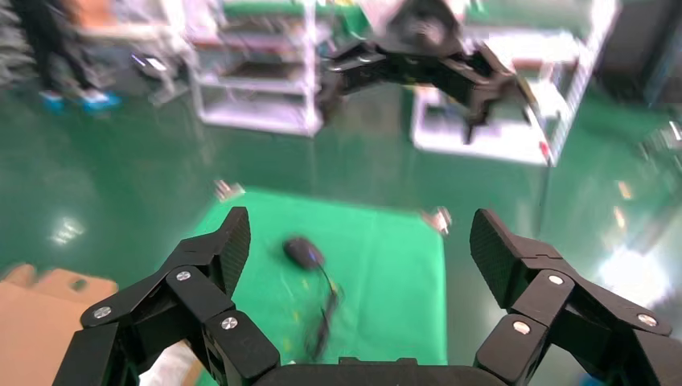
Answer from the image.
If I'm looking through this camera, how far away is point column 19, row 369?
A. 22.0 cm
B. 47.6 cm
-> B.
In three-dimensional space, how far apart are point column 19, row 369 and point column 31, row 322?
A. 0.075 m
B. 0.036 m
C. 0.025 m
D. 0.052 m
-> A.
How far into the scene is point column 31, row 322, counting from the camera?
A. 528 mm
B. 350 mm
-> A.
